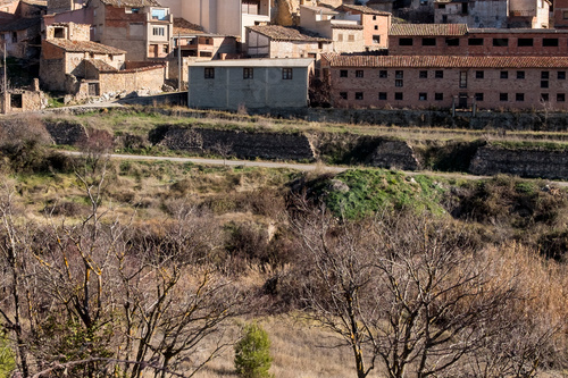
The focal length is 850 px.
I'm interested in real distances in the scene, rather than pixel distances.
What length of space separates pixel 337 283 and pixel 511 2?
46411 millimetres

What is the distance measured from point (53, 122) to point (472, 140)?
18.2 meters

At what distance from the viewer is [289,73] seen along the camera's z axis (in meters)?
42.7

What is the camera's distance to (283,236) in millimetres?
24134

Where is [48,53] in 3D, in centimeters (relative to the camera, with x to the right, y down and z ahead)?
(-1284, -736, 4588)

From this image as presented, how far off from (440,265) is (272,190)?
19990 millimetres

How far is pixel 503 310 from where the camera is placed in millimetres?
11623

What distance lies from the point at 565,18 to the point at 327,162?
82.5 ft

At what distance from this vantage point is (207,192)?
100 ft

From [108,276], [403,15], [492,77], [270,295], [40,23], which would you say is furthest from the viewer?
[403,15]

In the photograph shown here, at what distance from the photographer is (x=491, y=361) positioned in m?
9.79

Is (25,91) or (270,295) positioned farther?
(25,91)

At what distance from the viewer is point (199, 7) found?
53672 millimetres

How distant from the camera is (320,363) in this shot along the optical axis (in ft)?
53.8

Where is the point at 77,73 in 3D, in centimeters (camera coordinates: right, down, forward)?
(-1117, -628, 4570)

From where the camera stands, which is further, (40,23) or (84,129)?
(40,23)

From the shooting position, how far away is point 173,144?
122 feet

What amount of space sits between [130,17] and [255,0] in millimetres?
8127

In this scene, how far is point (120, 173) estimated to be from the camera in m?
32.2

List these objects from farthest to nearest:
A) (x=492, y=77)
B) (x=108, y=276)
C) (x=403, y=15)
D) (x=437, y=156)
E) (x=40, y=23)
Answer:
1. (x=403, y=15)
2. (x=40, y=23)
3. (x=492, y=77)
4. (x=437, y=156)
5. (x=108, y=276)

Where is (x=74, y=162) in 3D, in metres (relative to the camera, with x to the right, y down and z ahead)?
(-7.82, -0.98, 31.38)

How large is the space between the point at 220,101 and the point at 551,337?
32.7 meters

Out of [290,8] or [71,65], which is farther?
[290,8]
